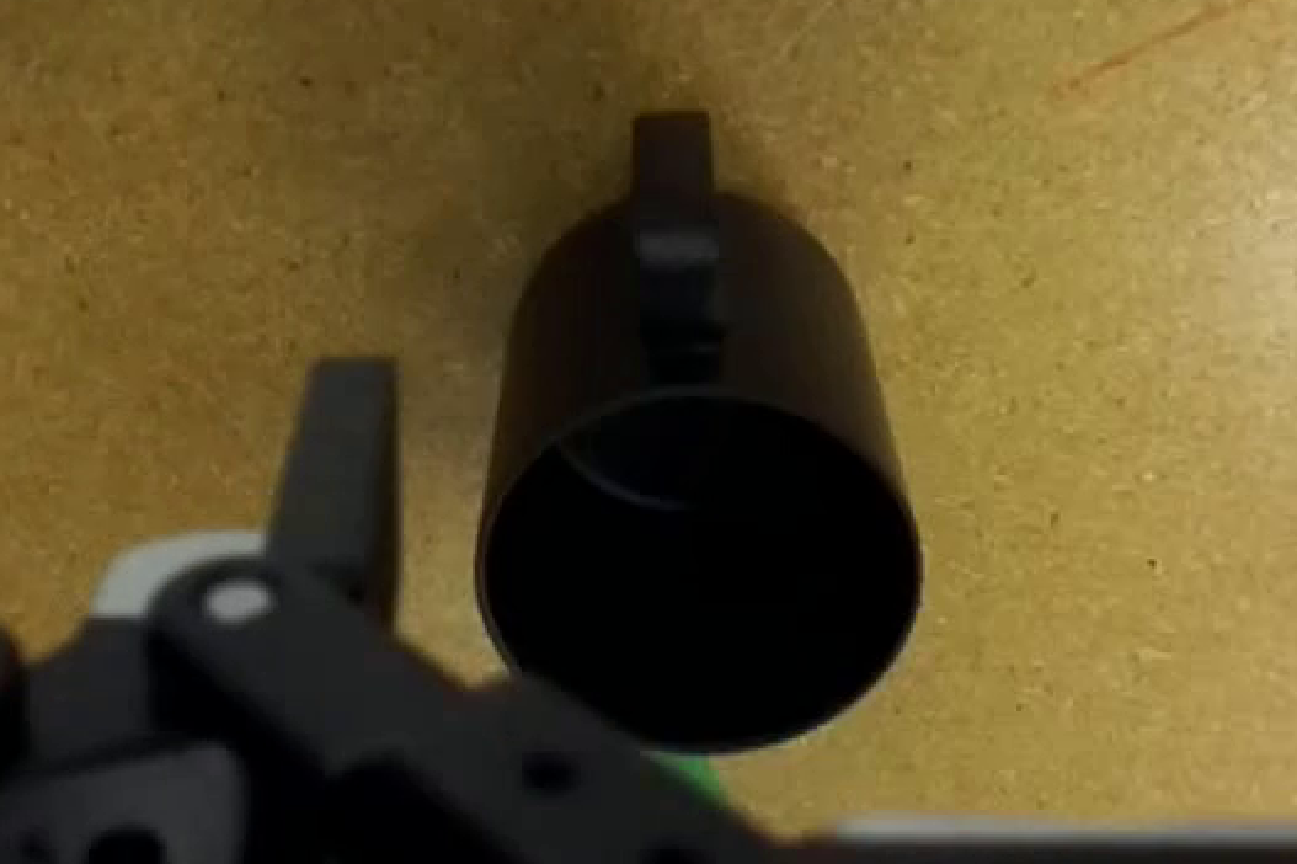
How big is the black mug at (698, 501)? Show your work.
Real span: about 12.4 cm
Edges: (698, 116), (698, 749)
Span in pixels = 749 - 116 = 633 px
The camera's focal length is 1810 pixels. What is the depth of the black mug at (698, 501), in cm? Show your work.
Depth = focal length * real span / span in pixels = 1810 * 12.4 / 633 = 35.5 cm
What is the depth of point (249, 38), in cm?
39.5
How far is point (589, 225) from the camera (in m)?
0.398
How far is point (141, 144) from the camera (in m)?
0.408
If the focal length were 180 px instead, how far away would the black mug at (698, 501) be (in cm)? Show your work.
Depth = focal length * real span / span in pixels = 180 * 12.4 / 633 = 3.5 cm
